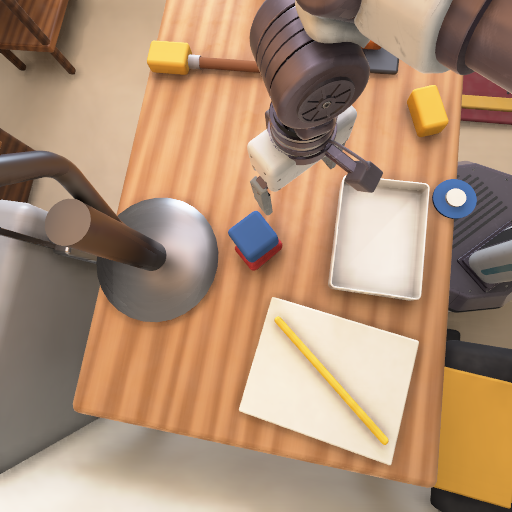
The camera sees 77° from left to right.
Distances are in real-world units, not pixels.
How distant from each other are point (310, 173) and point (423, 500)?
31.60 inches

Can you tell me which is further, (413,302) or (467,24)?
(413,302)

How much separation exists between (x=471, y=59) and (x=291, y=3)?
0.402 feet

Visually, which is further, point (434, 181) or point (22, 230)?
point (434, 181)

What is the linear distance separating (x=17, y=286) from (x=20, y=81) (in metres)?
1.632

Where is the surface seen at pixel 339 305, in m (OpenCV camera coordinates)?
(0.160, 0.095, 0.617)

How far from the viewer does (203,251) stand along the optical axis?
638 millimetres

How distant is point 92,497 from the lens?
583 millimetres

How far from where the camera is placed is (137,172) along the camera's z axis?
2.318 feet

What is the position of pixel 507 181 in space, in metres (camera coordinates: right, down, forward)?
(0.850, -0.252, 1.086)

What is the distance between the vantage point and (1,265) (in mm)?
571

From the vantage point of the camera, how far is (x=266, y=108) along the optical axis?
2.304 ft

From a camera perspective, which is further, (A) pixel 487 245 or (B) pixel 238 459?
(A) pixel 487 245

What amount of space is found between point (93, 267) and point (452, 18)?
0.835 m

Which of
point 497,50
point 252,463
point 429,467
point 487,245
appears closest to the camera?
point 497,50

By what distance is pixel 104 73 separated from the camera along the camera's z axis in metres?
1.615

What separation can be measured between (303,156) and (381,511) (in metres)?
0.770

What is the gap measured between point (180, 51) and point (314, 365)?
0.710 metres

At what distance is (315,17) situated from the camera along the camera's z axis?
0.616 ft

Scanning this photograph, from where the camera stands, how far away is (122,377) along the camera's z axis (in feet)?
2.081

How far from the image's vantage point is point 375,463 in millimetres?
566

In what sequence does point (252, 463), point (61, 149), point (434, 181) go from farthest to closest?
point (61, 149) > point (252, 463) > point (434, 181)

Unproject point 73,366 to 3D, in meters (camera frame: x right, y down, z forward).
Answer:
(-0.441, 0.267, 0.777)
